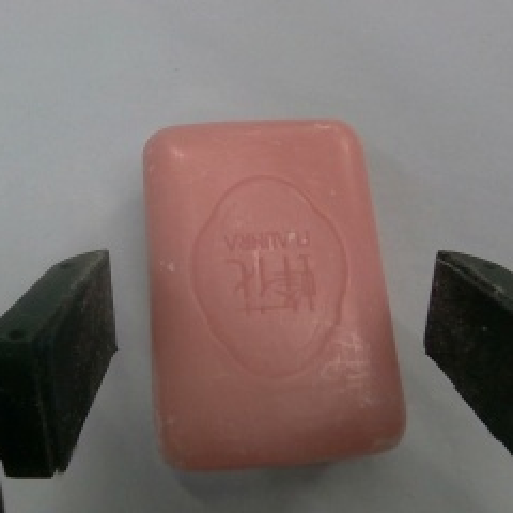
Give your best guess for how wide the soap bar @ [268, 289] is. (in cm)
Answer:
Probably around 4.9 cm.
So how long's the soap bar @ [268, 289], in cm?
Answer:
I'd guess 7.3 cm.
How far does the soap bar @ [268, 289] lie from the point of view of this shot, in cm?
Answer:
Close to 9.5 cm.
